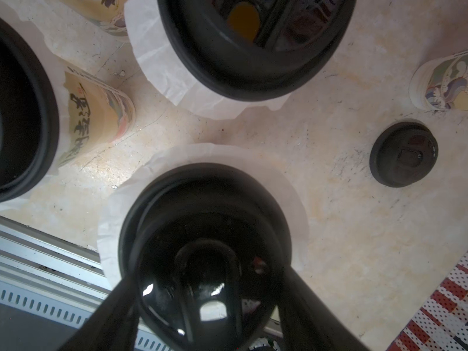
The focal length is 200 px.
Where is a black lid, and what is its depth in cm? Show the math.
Location: (403, 156)
Edges: (385, 131), (420, 179)
Apparent size = √((420 − 385)² + (179 − 131)²) = 59 px
Real size ≈ 8.6 cm
Depth = focal length × real size ÷ apparent size = 200 × 8.6 ÷ 59 = 29.2 cm
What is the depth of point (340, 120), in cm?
27.7
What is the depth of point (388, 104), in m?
0.276
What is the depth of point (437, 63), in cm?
24.4
